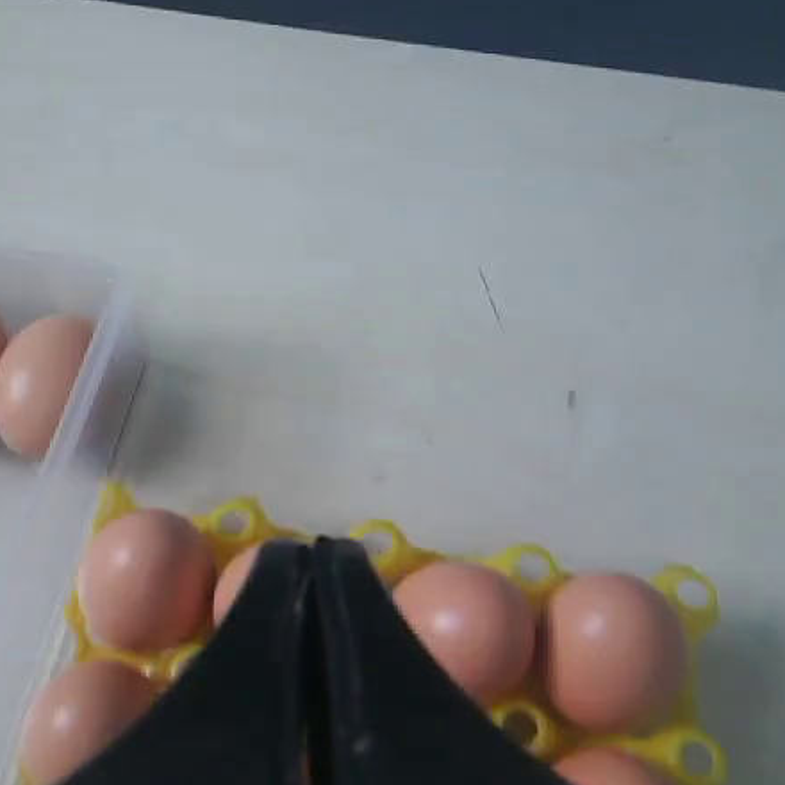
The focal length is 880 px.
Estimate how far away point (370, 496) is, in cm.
33.5
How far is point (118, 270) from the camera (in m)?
0.321
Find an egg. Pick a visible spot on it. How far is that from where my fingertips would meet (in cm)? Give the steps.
Where the fingertips would meet: pixel (314, 600), depth ≈ 12.0 cm
Egg: pixel (473, 619), depth ≈ 24.6 cm
Ahead = object depth - fingertip depth = 24.6 - 12.0 = 12.6 cm
Right of the fingertips ≈ 4.4 cm
Down from the fingertips ≈ 3.9 cm
Straight-line distance = sqrt(ahead^2 + right^2 + down^2) = sqrt(12.6^2 + 4.4^2 + 3.9^2) = 13.9 cm
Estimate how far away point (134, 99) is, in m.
0.437
